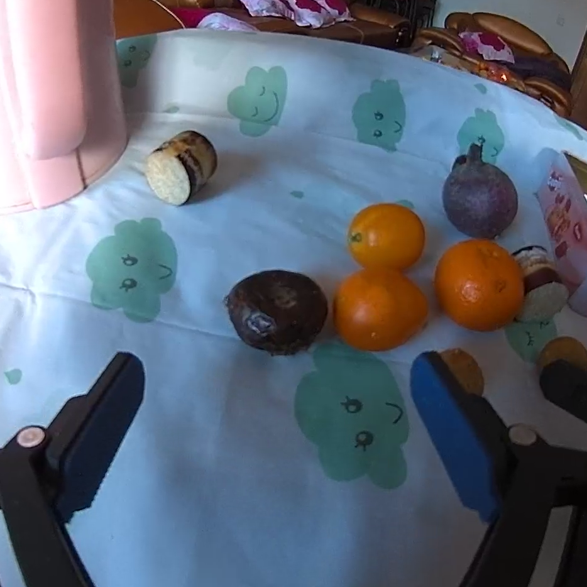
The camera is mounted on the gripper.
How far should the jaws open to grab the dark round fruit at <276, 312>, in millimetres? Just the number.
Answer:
37
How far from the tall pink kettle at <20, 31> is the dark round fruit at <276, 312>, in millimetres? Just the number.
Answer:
141
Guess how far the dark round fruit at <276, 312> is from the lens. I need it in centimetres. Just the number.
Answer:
13.7
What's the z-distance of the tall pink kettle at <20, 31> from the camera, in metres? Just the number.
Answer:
0.097
